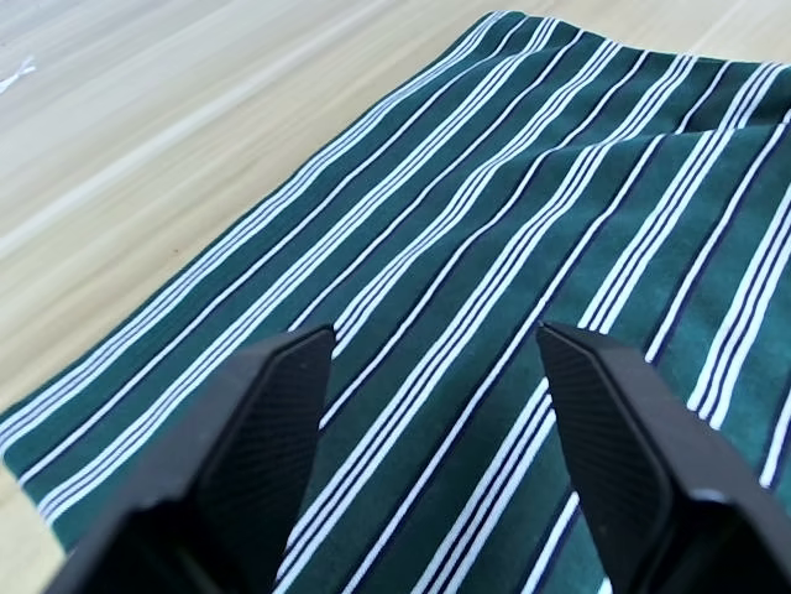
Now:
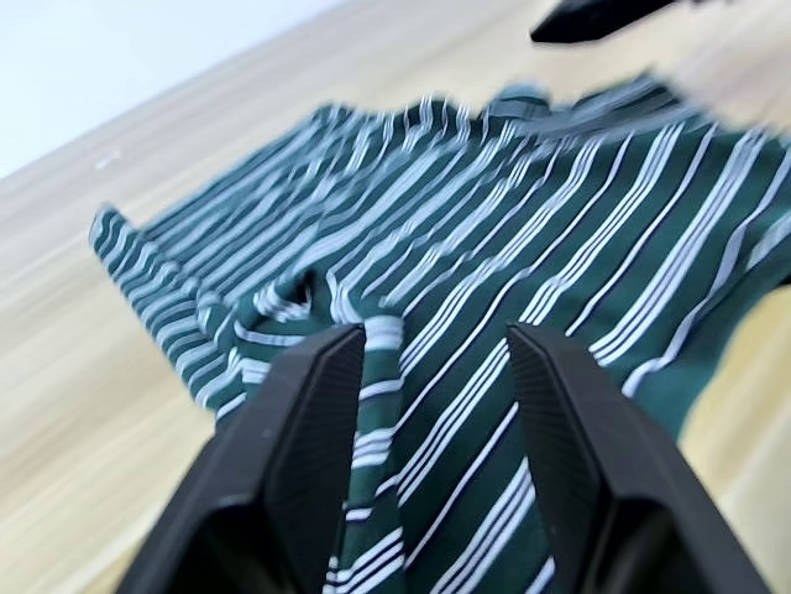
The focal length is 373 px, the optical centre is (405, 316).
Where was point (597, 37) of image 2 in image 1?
out of view
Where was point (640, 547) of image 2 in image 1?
on the gripper
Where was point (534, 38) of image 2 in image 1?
out of view
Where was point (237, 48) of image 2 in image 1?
out of view
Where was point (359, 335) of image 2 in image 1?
on the gripper
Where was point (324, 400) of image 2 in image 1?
on the gripper
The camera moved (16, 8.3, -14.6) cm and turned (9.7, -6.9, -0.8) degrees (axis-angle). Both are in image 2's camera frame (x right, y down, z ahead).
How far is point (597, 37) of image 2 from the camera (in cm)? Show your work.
Same point in image 1: out of view, so can't triangulate
Depth ≈ 18.2 cm
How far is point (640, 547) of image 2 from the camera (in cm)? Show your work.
Same point in image 1: it moves with the camera, so can't triangulate
Depth ≈ 5.2 cm
